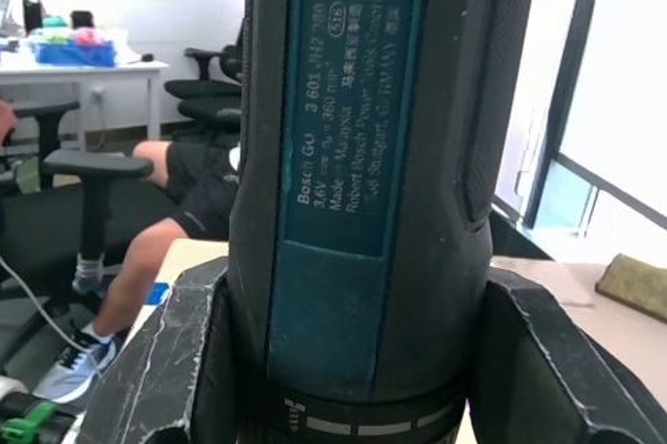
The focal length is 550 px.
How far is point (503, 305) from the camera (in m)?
0.075
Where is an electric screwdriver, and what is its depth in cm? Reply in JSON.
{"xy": [377, 109], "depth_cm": 6.0}
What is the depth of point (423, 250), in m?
0.065
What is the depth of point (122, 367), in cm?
6.3
